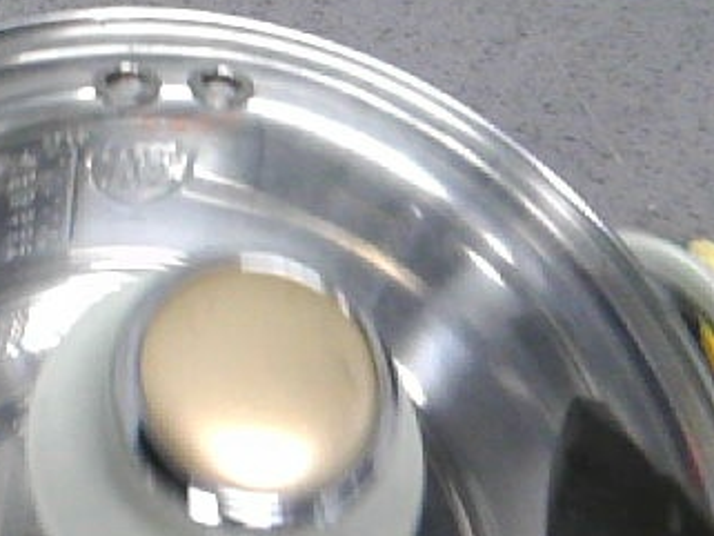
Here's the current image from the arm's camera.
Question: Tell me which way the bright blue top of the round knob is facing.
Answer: The knob's top is gold, not blue; it faces the camera.

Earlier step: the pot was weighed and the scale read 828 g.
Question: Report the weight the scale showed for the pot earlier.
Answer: The scale read 828 g for the pot.

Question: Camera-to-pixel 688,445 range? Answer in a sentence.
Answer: Measured from the camera, pixel 688,445 is 25.7 cm away.

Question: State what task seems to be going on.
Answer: The gripper seems to be positioned over a pot lid, perhaps to grasp or move it.

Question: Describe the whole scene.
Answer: A shiny metal pot lid with a round, gold-topped knob fills most of the view. It sits over a speckled grey surface, and a dark pointed shape, probably part of the gripper, shows at the lower right. Something pale and curved with a bit of yellow beside it is partly visible at the right edge.

